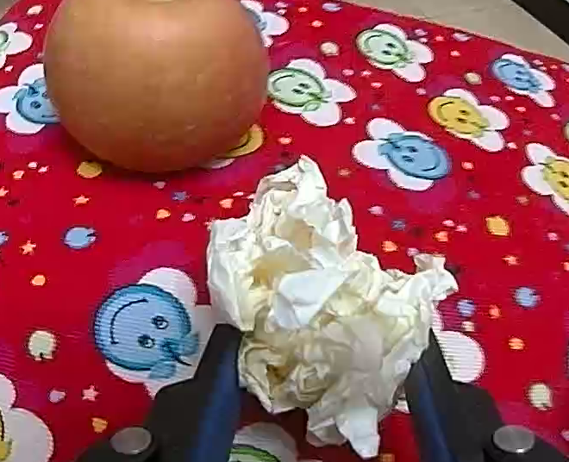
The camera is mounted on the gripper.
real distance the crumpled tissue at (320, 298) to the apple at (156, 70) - 8.5 centimeters
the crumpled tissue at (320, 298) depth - 10.1 centimeters
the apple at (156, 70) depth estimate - 14.4 centimeters
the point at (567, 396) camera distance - 14.6 centimeters
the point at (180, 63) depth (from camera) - 14.6 centimeters
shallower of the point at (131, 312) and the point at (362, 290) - The point at (362, 290)
